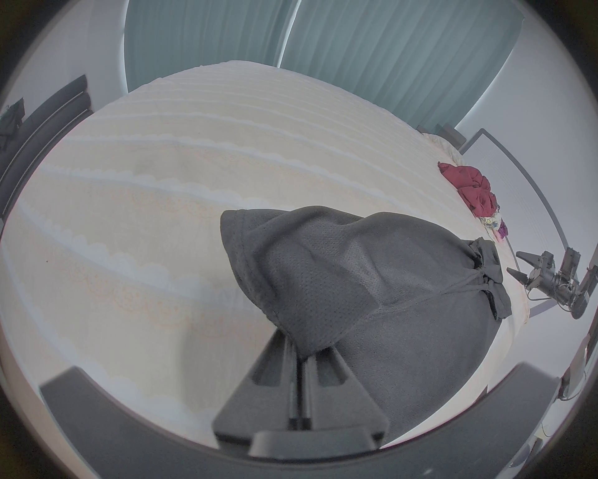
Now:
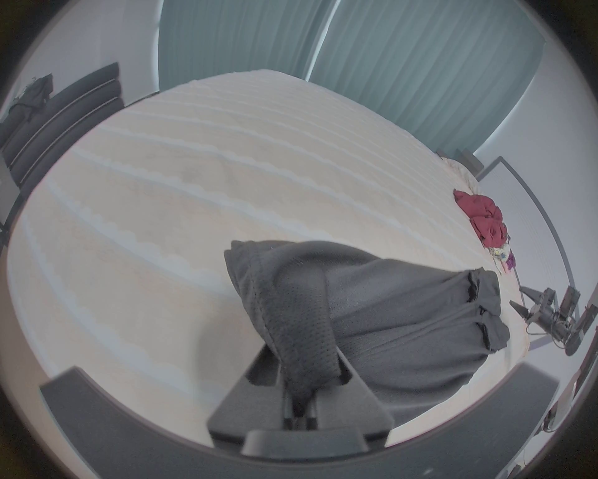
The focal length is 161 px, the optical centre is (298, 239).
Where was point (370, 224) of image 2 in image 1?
[350, 196]
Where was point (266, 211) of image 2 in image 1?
[223, 191]
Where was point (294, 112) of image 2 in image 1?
[261, 94]
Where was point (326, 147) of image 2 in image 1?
[296, 122]
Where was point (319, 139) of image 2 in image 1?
[288, 116]
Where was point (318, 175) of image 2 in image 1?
[286, 149]
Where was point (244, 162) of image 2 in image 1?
[200, 145]
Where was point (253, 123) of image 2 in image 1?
[215, 107]
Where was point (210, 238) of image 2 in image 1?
[159, 229]
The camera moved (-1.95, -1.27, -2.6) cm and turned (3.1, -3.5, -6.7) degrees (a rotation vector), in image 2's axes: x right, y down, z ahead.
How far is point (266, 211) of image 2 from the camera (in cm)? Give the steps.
Match in image 1: (223, 191)
Lens distortion: too large to triangulate
Depth ~ 16.0 cm
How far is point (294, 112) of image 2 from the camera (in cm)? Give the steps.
Match in image 1: (261, 94)
Lens distortion: too large to triangulate
Depth ~ 34.2 cm
